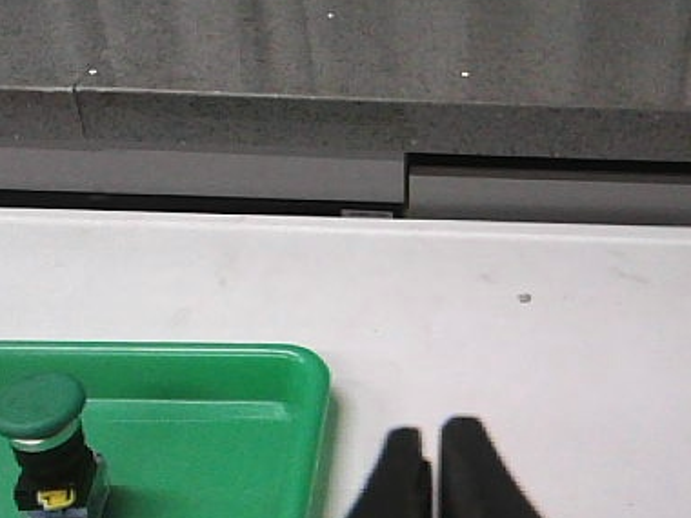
Input: How far is pixel (66,357) from where the picture was taken?
[a] 13.9 centimetres [b] 26.5 centimetres [c] 95.9 centimetres [d] 50.4 centimetres
Output: [d]
Input: Please report the distance between the lens and pixel (191,157).
[a] 13.6 centimetres [b] 29.8 centimetres [c] 65.1 centimetres
Output: [c]
Input: Going by depth from the camera, is pixel (500,351) the nearer one relative to pixel (680,215)?
[a] No [b] Yes
Output: [b]
Input: Work out how far pixel (500,351) is from pixel (66,357).
[a] 53.2 centimetres [b] 24.4 centimetres [c] 36.0 centimetres
Output: [b]
Input: Range to pixel (577,120)?
[a] 39.9 centimetres [b] 58.7 centimetres
Output: [b]
Input: What depth does the camera see pixel (593,93) at?
[a] 120.6 centimetres [b] 59.9 centimetres [c] 29.7 centimetres
Output: [b]
Input: What's the depth to pixel (428,128)?
[a] 60.4 centimetres [b] 112.9 centimetres
Output: [a]
Input: Give an estimate of the distance between pixel (577,120) and pixel (593,93).
[a] 1.3 centimetres [b] 2.8 centimetres [c] 13.1 centimetres [d] 6.0 centimetres
Output: [b]
